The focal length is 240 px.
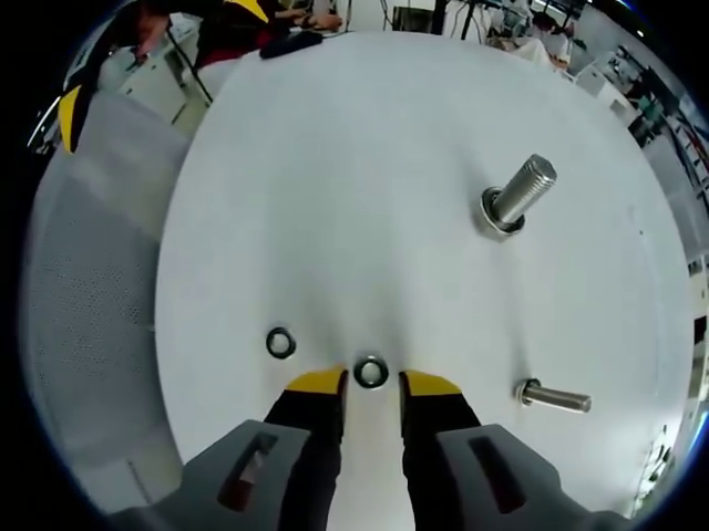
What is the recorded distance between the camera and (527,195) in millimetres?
100

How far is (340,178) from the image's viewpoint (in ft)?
0.515

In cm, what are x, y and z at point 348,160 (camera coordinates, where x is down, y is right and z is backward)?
(-8.1, -1.0, -16.2)

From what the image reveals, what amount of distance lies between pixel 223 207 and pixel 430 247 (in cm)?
15.3

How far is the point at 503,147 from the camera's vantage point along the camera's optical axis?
0.169 meters

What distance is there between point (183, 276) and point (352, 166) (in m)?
0.151

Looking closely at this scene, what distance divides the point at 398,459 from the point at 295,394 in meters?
0.085

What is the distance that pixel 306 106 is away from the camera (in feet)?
0.608

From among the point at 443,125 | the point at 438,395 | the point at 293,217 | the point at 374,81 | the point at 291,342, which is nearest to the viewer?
the point at 438,395

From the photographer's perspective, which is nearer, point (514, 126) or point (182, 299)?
point (182, 299)

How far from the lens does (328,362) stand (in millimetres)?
123

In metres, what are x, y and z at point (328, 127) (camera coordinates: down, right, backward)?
(-0.122, -0.029, -0.174)

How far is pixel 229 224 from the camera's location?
149 mm

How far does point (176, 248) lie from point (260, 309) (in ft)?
0.321

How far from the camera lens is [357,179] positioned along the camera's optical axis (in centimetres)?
15.6

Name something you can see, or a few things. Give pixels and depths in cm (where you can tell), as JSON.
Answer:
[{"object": "small bolt", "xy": [553, 396]}, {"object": "large upright bolt", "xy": [515, 198], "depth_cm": 10.8}]

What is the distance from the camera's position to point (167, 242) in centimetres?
14.7

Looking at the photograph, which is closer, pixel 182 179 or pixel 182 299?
pixel 182 299
